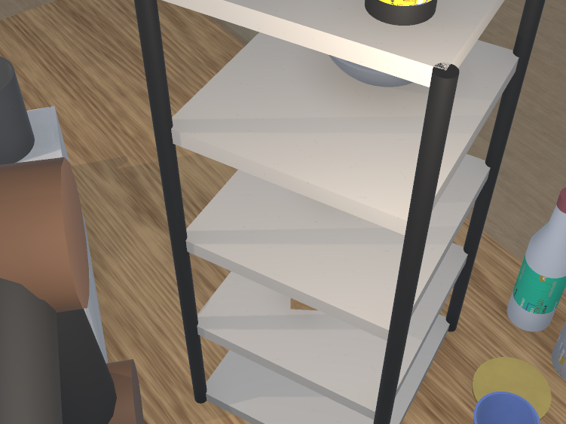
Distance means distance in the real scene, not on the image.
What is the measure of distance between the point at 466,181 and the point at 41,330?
1.642 feet

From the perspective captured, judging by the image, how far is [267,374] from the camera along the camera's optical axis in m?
1.007

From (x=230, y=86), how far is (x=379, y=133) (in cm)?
14.4

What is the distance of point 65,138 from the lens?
1343 millimetres

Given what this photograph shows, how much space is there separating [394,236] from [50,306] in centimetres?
38.0

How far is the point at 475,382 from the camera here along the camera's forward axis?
3.324ft

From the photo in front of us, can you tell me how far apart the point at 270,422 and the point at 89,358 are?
352 millimetres

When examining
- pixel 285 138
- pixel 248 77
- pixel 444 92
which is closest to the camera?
pixel 444 92

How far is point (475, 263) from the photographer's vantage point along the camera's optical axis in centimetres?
115.5

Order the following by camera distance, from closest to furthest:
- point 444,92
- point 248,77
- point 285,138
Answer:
point 444,92 < point 285,138 < point 248,77

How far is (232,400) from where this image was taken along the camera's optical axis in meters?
0.982

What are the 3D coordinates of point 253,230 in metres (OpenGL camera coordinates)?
(-0.029, -0.018, -0.791)

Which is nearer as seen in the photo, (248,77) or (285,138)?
(285,138)

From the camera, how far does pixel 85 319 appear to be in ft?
2.129

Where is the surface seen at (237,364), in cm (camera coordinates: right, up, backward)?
(-5.8, -19.4, -101.8)

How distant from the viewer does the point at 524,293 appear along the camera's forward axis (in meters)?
1.032

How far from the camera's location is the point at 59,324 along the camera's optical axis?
586 millimetres

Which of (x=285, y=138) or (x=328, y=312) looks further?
(x=328, y=312)

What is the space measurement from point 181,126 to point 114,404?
297 millimetres

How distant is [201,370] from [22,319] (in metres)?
0.488

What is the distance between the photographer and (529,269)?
100.3cm

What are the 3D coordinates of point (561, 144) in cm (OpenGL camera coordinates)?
(90.1, 22.0, -256.9)

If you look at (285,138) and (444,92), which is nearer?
(444,92)
